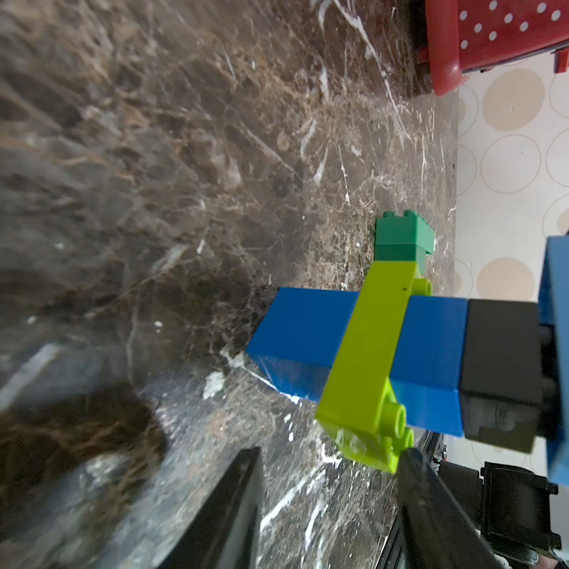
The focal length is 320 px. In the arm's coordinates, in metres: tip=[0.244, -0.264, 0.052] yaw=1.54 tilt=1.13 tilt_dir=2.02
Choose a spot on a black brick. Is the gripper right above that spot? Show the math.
Black brick: at (499, 369)
Spot straight below the gripper: (223, 432)
Offset right in the image ≈ 0.015 m
Offset up in the image ≈ 0.028 m
Image right, in the arm's axes = (cos(yaw), sin(yaw)) = (cos(1.54), sin(1.54)) = (0.031, 1.000)
Image up, in the arm's axes = (-sin(yaw), cos(yaw)) = (-1.000, 0.031)
Move = offset right × image right + offset up × image up = 0.015 × (0.031, 1.000) + 0.028 × (-1.000, 0.031) = (-0.028, 0.016) m
Target = tip + move = (0.244, -0.264) + (-0.028, 0.016) = (0.216, -0.248) m
Distance to move = √((-0.028)² + 0.016²) = 0.032 m
Lined up (within 0.02 m)? 0.032 ≥ 0.02, so no
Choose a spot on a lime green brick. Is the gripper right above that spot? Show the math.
Lime green brick: at (369, 354)
Spot straight below the gripper: (223, 432)
Offset right in the image ≈ 0.013 m
Offset up in the image ≈ 0.029 m
Image right, in the arm's axes = (cos(yaw), sin(yaw)) = (cos(1.54), sin(1.54)) = (0.031, 1.000)
Image up, in the arm's axes = (-sin(yaw), cos(yaw)) = (-1.000, 0.031)
Move = offset right × image right + offset up × image up = 0.013 × (0.031, 1.000) + 0.029 × (-1.000, 0.031) = (-0.029, 0.014) m
Target = tip + move = (0.244, -0.264) + (-0.029, 0.014) = (0.215, -0.250) m
Distance to move = √((-0.029)² + 0.014²) = 0.032 m
Lined up (within 0.02 m)? 0.032 ≥ 0.02, so no
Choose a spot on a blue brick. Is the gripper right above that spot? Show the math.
Blue brick: at (305, 334)
Spot straight below the gripper: (223, 432)
Offset right in the image ≈ 0.018 m
Offset up in the image ≈ 0.032 m
Image right, in the arm's axes = (cos(yaw), sin(yaw)) = (cos(1.54), sin(1.54)) = (0.031, 1.000)
Image up, in the arm's axes = (-sin(yaw), cos(yaw)) = (-1.000, 0.031)
Move = offset right × image right + offset up × image up = 0.018 × (0.031, 1.000) + 0.032 × (-1.000, 0.031) = (-0.031, 0.019) m
Target = tip + move = (0.244, -0.264) + (-0.031, 0.019) = (0.213, -0.245) m
Distance to move = √((-0.031)² + 0.019²) = 0.036 m
Lined up (within 0.02 m)? 0.036 ≥ 0.02, so no
